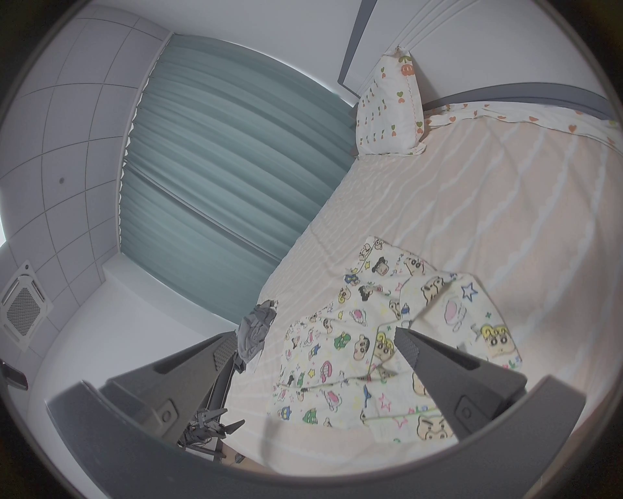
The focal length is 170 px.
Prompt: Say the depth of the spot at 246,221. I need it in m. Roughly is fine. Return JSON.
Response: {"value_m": 1.68}

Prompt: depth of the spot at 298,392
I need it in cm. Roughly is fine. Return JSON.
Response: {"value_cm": 35}

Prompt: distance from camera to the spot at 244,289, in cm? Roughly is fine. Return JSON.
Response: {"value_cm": 210}

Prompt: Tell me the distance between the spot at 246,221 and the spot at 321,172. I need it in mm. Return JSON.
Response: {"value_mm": 903}

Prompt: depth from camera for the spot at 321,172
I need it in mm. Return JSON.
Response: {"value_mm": 1453}

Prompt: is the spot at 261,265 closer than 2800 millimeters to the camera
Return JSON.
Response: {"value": true}

